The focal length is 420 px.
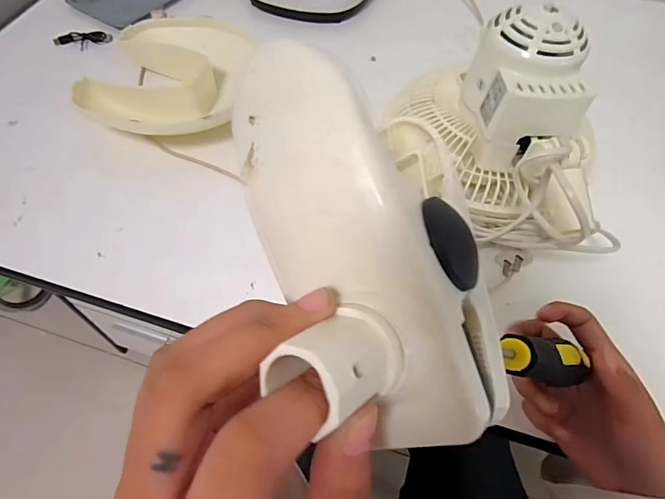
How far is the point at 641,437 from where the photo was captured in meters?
0.253

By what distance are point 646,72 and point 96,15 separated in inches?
29.56

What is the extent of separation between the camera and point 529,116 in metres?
0.352

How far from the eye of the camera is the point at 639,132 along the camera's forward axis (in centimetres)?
50.7

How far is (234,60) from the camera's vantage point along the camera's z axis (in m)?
0.504

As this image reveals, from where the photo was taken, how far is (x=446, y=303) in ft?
0.419

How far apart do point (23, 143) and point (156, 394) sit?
47.7cm

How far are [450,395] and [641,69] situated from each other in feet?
2.148

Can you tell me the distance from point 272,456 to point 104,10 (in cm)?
70.4

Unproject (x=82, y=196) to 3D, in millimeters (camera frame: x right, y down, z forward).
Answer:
(-272, -57, 442)

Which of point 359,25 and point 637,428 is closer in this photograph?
point 637,428

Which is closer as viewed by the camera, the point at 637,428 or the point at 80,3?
the point at 637,428

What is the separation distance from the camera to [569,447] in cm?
30.4

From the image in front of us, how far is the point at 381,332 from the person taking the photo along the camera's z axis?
11.9 centimetres

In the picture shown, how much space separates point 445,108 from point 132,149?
0.345 m

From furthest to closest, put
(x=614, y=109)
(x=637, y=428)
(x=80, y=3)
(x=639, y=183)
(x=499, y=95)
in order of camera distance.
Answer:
1. (x=80, y=3)
2. (x=614, y=109)
3. (x=639, y=183)
4. (x=499, y=95)
5. (x=637, y=428)

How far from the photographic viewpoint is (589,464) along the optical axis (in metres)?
0.295

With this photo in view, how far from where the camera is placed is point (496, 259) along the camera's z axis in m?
0.395

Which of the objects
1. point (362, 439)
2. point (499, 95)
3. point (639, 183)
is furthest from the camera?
point (639, 183)

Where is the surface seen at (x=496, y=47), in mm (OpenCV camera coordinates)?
(135, -167, 357)

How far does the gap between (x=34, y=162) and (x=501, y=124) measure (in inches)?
18.23

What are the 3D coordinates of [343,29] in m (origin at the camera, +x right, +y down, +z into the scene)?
(0.014, -0.305, 0.586)

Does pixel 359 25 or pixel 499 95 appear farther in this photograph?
pixel 359 25
